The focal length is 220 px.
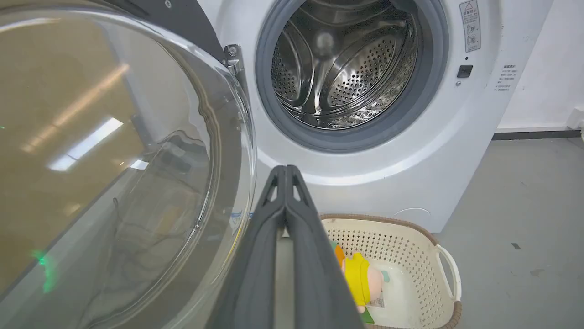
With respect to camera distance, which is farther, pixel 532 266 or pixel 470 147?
pixel 532 266

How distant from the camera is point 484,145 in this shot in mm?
455

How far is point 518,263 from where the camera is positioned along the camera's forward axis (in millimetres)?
565

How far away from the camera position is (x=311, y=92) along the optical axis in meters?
0.81

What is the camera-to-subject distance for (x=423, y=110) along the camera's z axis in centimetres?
43.5

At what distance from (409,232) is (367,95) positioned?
17.09 inches

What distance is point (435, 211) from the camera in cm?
57.5

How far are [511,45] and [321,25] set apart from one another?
478 millimetres

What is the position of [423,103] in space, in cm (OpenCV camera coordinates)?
(25.9, -10.5, 42.6)

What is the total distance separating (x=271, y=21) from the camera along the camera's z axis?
0.36 metres

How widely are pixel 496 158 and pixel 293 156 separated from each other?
966 millimetres

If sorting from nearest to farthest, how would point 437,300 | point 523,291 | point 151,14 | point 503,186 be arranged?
point 151,14 → point 437,300 → point 523,291 → point 503,186

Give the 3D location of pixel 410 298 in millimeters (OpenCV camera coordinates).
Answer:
(285, 331, 511)

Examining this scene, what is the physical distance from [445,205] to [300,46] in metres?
0.62

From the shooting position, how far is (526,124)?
3.174 feet

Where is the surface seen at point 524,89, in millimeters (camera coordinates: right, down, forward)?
(977, -286, 876)

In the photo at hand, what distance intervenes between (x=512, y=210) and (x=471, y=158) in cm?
44.7

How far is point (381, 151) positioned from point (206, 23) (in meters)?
0.41

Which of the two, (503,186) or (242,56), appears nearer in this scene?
(242,56)

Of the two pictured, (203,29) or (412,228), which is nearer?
(203,29)

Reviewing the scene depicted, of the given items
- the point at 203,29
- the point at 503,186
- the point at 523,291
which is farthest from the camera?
the point at 503,186

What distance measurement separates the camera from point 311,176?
1.751 ft

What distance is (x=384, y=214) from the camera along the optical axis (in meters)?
0.58
